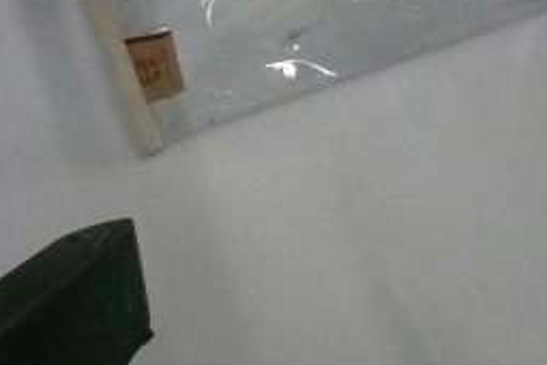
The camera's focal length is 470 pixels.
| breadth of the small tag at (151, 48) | 1.6 cm |
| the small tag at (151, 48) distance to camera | 17.3 cm |
